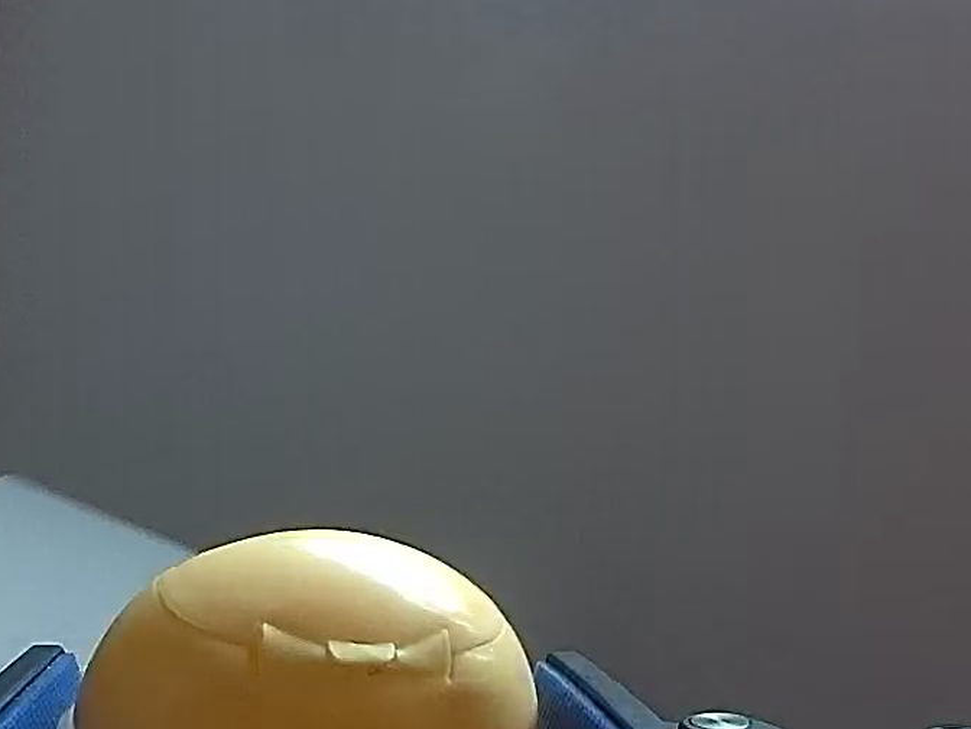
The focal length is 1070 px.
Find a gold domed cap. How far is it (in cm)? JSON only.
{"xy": [327, 692], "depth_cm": 11.5}
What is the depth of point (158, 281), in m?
1.18
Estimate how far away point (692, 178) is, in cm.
85.9
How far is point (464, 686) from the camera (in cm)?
11.9
